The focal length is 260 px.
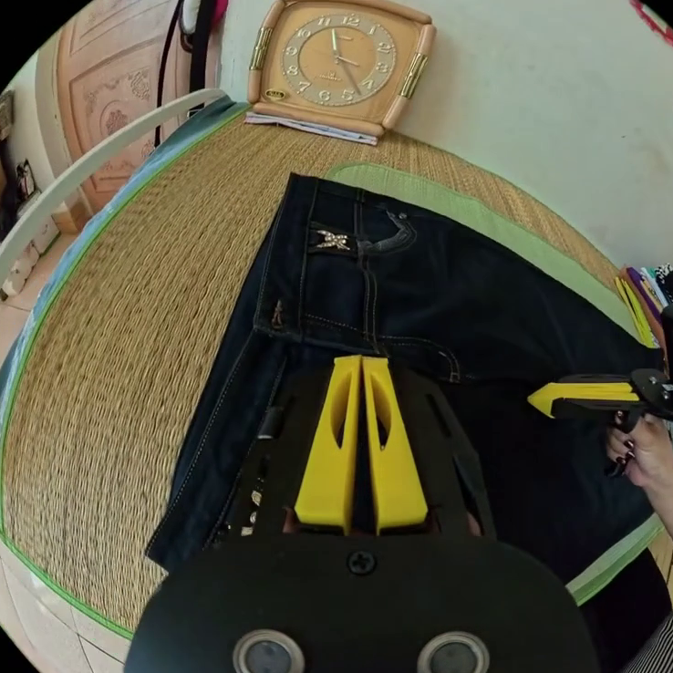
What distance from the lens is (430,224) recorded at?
0.446 m

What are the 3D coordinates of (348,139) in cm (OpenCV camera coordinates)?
(2.1, -57.9, 63.3)

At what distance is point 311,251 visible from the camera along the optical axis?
34.1cm

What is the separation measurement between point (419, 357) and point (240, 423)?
0.701 feet

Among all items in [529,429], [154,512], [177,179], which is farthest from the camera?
[177,179]

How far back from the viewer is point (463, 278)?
399mm

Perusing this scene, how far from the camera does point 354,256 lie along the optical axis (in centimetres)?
35.5

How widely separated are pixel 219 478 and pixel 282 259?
26.1cm

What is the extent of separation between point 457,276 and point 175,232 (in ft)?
1.557

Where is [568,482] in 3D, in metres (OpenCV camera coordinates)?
(0.378, 0.229, 0.259)

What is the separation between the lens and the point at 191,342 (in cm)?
28.8

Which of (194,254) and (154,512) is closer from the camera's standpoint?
(154,512)

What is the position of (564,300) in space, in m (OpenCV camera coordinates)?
(0.554, -0.109, 0.474)

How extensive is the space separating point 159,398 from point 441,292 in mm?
400

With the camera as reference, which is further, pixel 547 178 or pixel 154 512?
pixel 547 178

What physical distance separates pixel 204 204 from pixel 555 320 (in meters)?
0.740

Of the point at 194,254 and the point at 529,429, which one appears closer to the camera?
the point at 529,429

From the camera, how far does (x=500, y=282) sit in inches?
16.77

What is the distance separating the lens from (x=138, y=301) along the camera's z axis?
0.980 feet

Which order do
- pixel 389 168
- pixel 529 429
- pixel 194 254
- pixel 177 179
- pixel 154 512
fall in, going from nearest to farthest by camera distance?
pixel 154 512, pixel 529 429, pixel 194 254, pixel 177 179, pixel 389 168

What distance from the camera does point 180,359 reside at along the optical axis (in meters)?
0.275

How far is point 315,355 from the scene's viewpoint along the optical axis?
10.80 inches

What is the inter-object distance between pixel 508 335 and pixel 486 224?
371mm
